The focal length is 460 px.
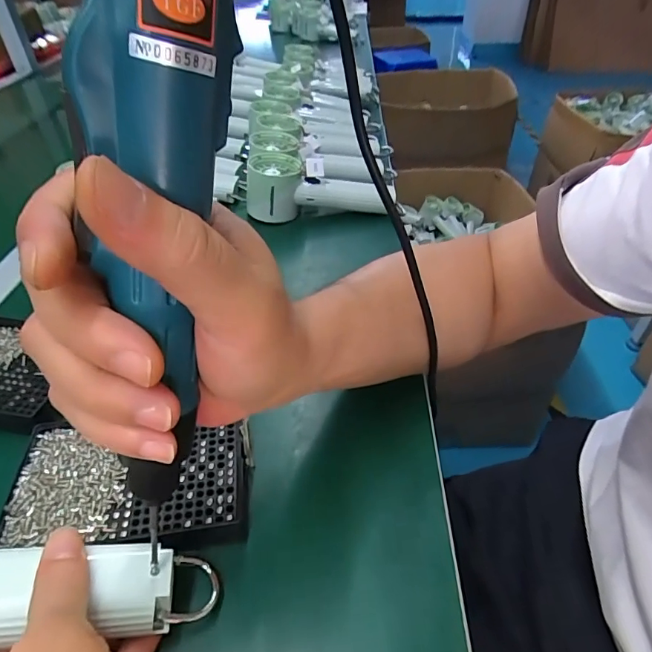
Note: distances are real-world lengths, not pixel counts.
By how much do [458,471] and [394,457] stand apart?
15.7 cm

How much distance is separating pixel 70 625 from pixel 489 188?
145.6 centimetres

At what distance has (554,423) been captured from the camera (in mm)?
400

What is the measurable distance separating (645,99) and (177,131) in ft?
7.755

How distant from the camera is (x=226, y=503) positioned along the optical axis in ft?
0.891

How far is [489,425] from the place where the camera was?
1.367 feet

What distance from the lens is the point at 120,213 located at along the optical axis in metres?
0.114

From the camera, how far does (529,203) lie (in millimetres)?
1384

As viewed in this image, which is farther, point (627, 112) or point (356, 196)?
point (627, 112)

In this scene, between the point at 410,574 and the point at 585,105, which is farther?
the point at 585,105

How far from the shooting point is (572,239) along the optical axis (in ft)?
0.950

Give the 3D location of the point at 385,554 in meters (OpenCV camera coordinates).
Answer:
(0.035, 0.133, 0.265)

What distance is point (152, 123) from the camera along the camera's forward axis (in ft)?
0.426

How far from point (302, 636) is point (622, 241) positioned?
11.18 inches

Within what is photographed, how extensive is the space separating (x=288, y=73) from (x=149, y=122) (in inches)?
32.56

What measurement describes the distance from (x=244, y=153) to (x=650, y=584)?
2.169 ft

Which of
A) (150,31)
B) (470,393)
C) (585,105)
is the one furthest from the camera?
(585,105)

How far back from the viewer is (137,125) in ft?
0.423

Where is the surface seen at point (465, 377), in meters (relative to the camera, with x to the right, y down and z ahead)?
(0.126, 0.047, 0.412)

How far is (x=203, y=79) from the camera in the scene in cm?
12.6

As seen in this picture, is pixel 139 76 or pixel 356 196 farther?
pixel 356 196

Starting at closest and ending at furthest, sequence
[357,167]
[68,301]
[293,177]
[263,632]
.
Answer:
[68,301]
[263,632]
[293,177]
[357,167]

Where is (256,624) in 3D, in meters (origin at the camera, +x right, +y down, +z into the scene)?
(-0.037, 0.158, 0.242)
